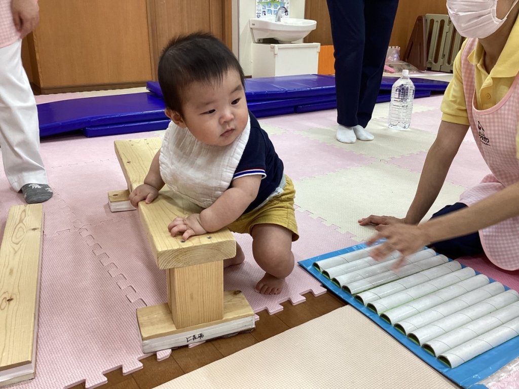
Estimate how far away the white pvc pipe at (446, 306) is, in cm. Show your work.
Opposite edges: (396, 328), (497, 282)
Actual size ≈ 26.4 cm
Apparent size = sqrt((497 - 396)^2 + (328 - 282)^2) = 111 px
Focal length ≈ 430 px
Depth = focal length * actual size / apparent size = 430 * 26.4 / 111 = 102.3 cm
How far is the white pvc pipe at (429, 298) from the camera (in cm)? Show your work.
Opposite edges: (385, 319), (487, 278)
Actual size ≈ 26.6 cm
Apparent size = sqrt((487 - 385)^2 + (319 - 278)^2) = 110 px
Depth = focal length * actual size / apparent size = 430 * 26.6 / 110 = 104.0 cm
